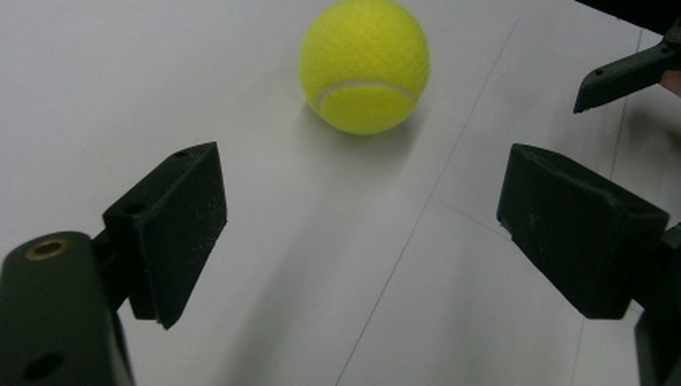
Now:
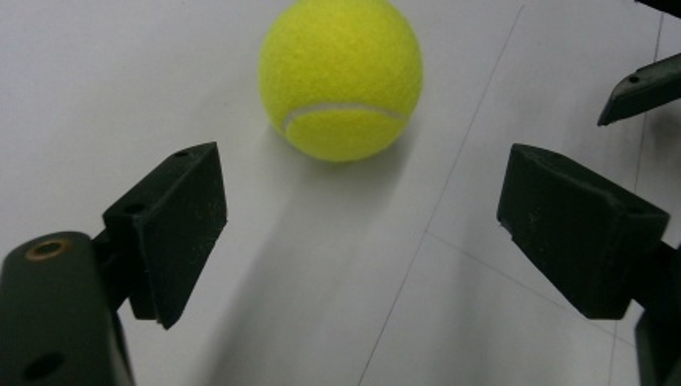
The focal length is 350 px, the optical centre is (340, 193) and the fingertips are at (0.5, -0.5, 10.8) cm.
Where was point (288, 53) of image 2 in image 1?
[326, 42]
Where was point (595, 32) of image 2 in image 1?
[580, 43]
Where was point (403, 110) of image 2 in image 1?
[414, 89]
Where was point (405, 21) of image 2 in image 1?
[416, 21]
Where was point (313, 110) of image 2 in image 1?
[345, 86]
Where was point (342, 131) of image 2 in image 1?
[366, 103]
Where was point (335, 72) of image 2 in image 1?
[362, 56]
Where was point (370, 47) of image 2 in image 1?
[389, 38]
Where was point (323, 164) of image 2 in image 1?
[347, 140]
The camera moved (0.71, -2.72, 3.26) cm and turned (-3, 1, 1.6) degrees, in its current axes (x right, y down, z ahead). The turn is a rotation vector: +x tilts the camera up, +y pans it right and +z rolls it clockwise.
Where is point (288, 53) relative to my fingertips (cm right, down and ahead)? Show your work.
In image 1: (326, 42)
Lens distortion: small
Without the rotation = (326, 42) rotated by (3, -1, -1.6) degrees = (315, 20)
Disparity in y = 20 − 53 = -33 px
Pixels from centre = 20 − 193 = -173 px
Depth = (focal length × move down − pixels from centre × move ahead) ÷ disparity = (350 × (-2.72) − (-173) × 3.26) ÷ (-33) = (-952 − (-563.98)) ÷ (-33) = -388.02 ÷ (-33) = 11.8 cm
Right of the camera = (x − centre x) × depth ÷ focal length = (288 − 340) × 11.8 ÷ 350 = -1.8 cm
Down from the camera = (y − centre y) × depth ÷ focal length = (53 − 193) × 11.8 ÷ 350 = -4.7 cm
Offset = (right, down, depth) − fingertips = (-1.8, -4.7, 11.8) − (0.5, -0.5, 10.8) = (-2.3, -4.2, 1.0) cm
If I closed now, would that point be between the fingertips? no
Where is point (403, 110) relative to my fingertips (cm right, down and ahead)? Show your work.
In image 1: (414, 89)
Lens distortion: small
Without the rotation = (414, 89) rotated by (3, -1, -1.6) degrees = (406, 67)
Disparity in y = 67 − 110 = -43 px
Pixels from centre = 67 − 193 = -126 px
Depth = (focal length × move down − pixels from centre × move ahead) ÷ disparity = (350 × (-2.72) − (-126) × 3.26) ÷ (-43) = (-952 − (-410.76)) ÷ (-43) = -541.24 ÷ (-43) = 12.6 cm
Right of the camera = (x − centre x) × depth ÷ focal length = (403 − 340) × 12.6 ÷ 350 = 2.3 cm
Down from the camera = (y − centre y) × depth ÷ focal length = (110 − 193) × 12.6 ÷ 350 = -3.0 cm
Offset = (right, down, depth) − fingertips = (2.3, -3.0, 12.6) − (0.5, -0.5, 10.8) = (1.8, -2.5, 1.8) cm
If I closed now, would that point be between the fingertips? no
